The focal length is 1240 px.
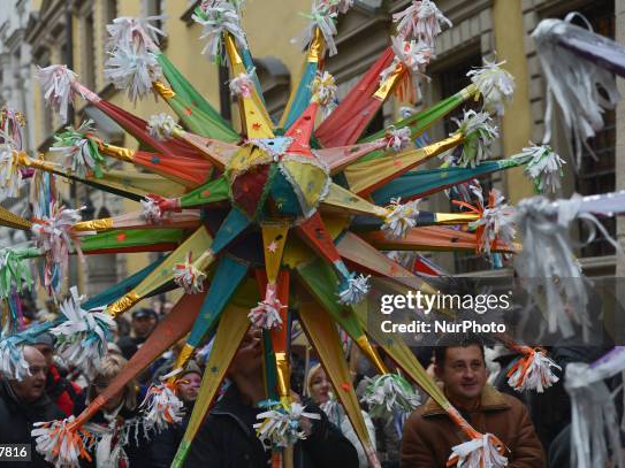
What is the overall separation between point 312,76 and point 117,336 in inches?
295

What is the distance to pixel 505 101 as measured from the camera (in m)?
4.63

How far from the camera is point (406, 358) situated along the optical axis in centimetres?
445

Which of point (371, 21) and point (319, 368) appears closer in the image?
point (319, 368)

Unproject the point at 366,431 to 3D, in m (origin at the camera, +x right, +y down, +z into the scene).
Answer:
(0.19, 0.71, 4.44)

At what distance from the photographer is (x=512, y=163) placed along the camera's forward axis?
4595 millimetres

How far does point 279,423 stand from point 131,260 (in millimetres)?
18068

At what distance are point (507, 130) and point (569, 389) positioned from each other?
337 inches

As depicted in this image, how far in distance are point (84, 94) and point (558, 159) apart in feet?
5.88

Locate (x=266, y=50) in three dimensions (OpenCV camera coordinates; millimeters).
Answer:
(-595, -2378, 16028)

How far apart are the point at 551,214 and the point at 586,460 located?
1.69 ft

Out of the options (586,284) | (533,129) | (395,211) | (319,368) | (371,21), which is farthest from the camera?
(371,21)

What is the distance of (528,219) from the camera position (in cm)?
254

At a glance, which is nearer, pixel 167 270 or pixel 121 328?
pixel 167 270

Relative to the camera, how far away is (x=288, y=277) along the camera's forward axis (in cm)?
455

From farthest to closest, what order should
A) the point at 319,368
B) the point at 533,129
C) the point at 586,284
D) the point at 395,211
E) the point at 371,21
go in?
the point at 371,21 → the point at 533,129 → the point at 319,368 → the point at 395,211 → the point at 586,284

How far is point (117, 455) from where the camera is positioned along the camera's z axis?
4.93 meters

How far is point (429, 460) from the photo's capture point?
4562mm

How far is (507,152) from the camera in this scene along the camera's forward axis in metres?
10.9

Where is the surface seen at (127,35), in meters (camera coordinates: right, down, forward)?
(-0.69, -0.74, 4.63)

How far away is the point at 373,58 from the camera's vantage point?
1308 centimetres

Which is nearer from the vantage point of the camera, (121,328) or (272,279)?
(272,279)

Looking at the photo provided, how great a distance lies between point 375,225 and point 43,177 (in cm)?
130
